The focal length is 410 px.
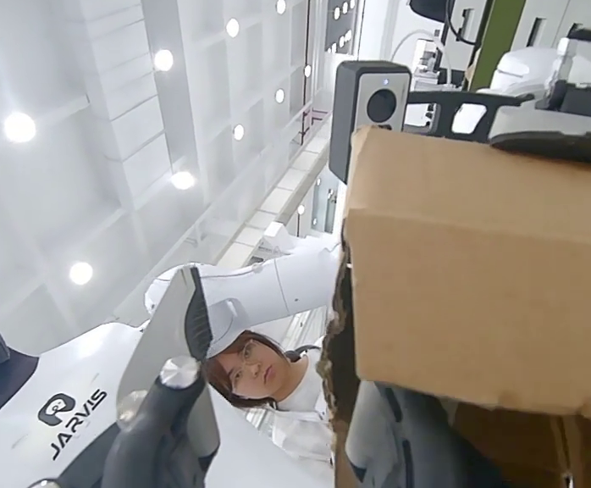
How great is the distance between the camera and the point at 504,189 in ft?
0.322

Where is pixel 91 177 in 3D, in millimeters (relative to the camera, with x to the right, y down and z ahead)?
(-2125, -697, 4208)

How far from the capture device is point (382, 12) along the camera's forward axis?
244.38 inches

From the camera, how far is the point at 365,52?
6599 mm

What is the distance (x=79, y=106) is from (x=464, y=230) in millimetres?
4615

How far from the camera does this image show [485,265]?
0.076 meters

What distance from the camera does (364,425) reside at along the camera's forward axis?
0.285 ft

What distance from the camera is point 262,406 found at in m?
0.911

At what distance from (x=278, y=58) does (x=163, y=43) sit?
2191 mm

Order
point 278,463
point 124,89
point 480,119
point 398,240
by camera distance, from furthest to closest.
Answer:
1. point 124,89
2. point 278,463
3. point 480,119
4. point 398,240

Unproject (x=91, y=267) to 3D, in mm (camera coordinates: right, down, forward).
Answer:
(-2179, 234, 4275)

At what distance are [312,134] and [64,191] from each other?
4.216m

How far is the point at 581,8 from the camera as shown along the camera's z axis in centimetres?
113.1

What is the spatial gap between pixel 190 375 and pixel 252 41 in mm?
6090

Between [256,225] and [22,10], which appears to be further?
[256,225]

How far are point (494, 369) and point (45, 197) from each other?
449.1cm

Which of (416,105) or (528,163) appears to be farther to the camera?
(416,105)

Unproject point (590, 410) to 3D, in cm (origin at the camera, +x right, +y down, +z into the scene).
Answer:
(4.7, 2.6, 6.0)

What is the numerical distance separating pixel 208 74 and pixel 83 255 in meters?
2.547

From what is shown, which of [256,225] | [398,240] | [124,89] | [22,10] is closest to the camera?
[398,240]

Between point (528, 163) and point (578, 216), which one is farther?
point (528, 163)

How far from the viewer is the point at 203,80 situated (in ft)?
15.990

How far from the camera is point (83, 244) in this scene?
13.585 ft
